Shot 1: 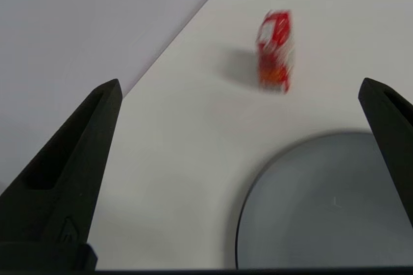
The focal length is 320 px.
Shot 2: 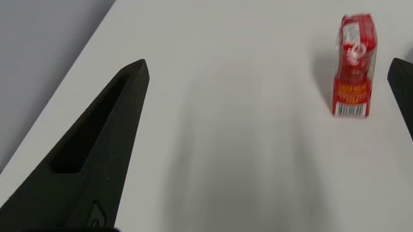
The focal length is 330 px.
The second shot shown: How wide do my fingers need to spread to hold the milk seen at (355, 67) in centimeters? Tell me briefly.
Best guess: 3.1 centimetres.
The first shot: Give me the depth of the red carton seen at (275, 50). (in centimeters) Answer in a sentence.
It's roughly 33.8 centimetres from the lens.
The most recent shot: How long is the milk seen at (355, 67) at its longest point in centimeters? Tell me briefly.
About 9.6 centimetres.
